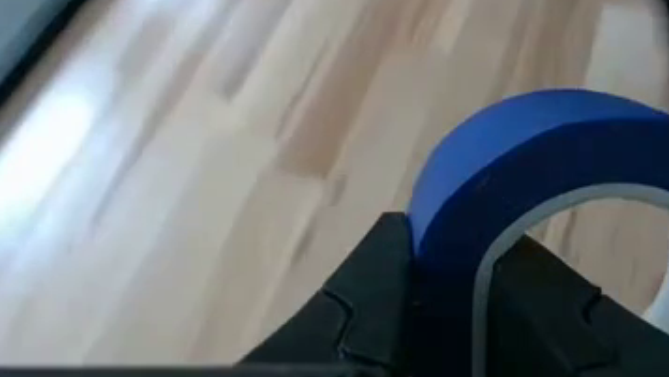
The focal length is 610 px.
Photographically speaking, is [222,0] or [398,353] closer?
[398,353]

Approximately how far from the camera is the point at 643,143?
7.7cm

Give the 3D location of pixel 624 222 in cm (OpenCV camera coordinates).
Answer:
(15.3, 1.8, 30.9)

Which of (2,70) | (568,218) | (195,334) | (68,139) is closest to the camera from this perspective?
(568,218)

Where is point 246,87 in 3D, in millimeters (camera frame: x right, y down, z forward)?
(-61, -71, 428)

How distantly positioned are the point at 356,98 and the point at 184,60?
0.144 metres

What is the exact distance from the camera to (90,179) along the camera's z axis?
16.56 inches

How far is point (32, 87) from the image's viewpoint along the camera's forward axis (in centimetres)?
48.4

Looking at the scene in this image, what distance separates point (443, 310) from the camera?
8.6 cm

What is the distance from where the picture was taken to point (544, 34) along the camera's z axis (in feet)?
1.264

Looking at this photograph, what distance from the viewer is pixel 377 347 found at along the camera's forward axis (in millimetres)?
64

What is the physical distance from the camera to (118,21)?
0.501 m

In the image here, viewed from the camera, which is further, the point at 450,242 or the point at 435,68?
the point at 435,68

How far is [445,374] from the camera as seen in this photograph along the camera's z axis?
0.089 m

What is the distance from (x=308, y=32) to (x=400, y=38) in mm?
70

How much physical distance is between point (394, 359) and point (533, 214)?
30mm

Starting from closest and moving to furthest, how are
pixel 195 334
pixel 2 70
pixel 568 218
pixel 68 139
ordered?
1. pixel 568 218
2. pixel 195 334
3. pixel 68 139
4. pixel 2 70

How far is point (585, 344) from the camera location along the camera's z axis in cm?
6.2

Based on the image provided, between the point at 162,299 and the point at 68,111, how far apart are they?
0.601ft

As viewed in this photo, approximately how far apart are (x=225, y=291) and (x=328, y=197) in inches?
3.11

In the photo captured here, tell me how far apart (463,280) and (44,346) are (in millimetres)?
343

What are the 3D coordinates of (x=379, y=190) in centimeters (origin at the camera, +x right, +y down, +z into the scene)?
(2.7, 0.1, 35.9)

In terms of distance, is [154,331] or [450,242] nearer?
[450,242]
